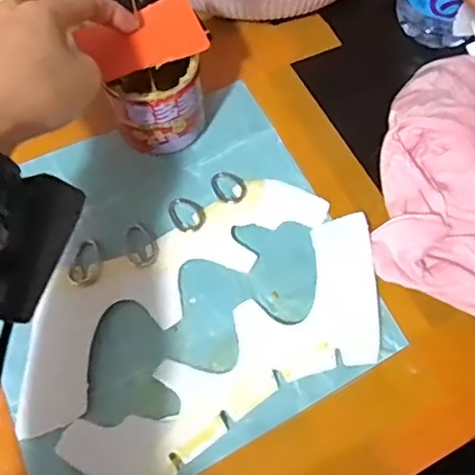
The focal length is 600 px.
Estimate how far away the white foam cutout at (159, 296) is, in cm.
38.0
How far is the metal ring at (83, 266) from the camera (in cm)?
38.0
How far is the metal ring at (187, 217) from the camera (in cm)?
40.4
